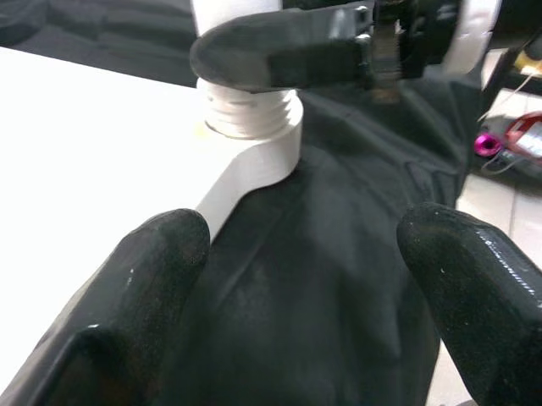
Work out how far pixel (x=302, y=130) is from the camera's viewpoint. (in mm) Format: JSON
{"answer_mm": 216}
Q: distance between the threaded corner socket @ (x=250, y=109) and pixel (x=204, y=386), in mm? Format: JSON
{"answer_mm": 117}
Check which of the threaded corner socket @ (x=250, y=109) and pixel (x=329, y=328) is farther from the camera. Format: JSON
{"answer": "threaded corner socket @ (x=250, y=109)"}
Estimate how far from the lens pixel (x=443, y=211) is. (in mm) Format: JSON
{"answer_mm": 85}
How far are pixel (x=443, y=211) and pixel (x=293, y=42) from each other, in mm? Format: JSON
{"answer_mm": 77}
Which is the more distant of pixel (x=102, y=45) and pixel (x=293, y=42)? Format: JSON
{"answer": "pixel (x=102, y=45)"}
